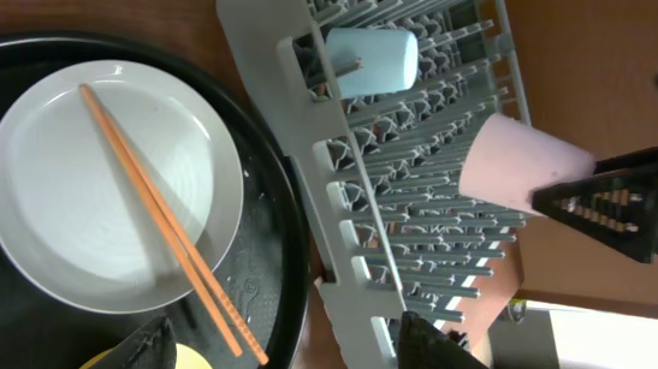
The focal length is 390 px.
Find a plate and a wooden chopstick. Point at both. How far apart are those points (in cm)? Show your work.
Plate: at (73, 226), depth ≈ 27.8 cm
Wooden chopstick: at (161, 213), depth ≈ 30.7 cm
Gap in the image plane ≈ 5.5 cm
Depth gap = 30.7 − 27.8 = 2.9 cm
Straight-line distance = √(gap in the image plane² + depth gap²) = √(5.5² + 2.9²) = 6.2 cm
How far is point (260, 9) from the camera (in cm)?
35.7
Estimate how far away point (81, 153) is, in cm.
28.4
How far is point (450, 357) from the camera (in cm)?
7.0
